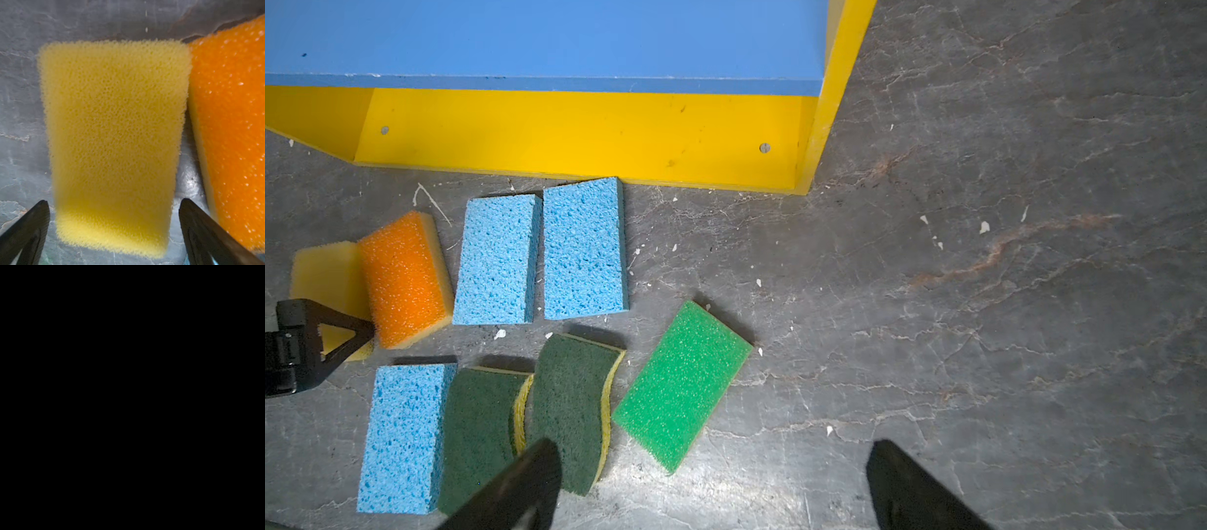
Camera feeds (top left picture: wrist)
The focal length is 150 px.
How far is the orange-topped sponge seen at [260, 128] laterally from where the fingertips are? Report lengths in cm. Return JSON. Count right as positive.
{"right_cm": 6.9}
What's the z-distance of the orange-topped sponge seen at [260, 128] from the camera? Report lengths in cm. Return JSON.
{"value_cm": 6.9}
